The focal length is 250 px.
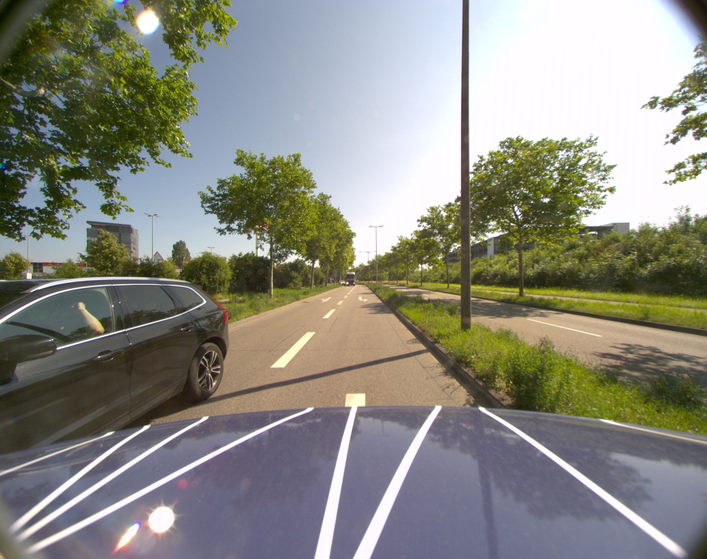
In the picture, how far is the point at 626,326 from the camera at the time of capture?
8.83m

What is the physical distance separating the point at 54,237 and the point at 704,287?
30.4 metres

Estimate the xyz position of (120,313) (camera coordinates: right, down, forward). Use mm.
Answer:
(-3513, 466, 3720)

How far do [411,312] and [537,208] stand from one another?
35.2 feet

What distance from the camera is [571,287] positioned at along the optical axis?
85.1 feet

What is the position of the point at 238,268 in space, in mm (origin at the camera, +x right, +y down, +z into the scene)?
(-12525, -1432, 26682)

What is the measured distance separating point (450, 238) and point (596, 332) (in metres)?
29.4

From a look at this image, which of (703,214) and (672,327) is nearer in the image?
(672,327)

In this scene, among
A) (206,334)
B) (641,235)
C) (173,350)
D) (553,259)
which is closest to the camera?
(173,350)

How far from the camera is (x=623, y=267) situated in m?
21.1

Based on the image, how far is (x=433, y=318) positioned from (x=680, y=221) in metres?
31.5

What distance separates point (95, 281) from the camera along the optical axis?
12543 mm

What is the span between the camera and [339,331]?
8235 mm

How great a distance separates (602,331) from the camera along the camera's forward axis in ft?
26.4

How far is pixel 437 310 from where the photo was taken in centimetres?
870

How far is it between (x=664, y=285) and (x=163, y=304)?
28804 mm

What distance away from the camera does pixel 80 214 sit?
587cm

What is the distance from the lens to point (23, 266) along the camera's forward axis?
106ft

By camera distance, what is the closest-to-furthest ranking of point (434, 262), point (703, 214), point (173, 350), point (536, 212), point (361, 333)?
1. point (173, 350)
2. point (361, 333)
3. point (536, 212)
4. point (703, 214)
5. point (434, 262)

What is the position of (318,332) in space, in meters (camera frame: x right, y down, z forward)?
(-1.19, 1.64, 8.20)

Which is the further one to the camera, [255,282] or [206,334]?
[255,282]

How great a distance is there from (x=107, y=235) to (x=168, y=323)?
26540mm

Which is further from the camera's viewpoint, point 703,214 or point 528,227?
point 703,214
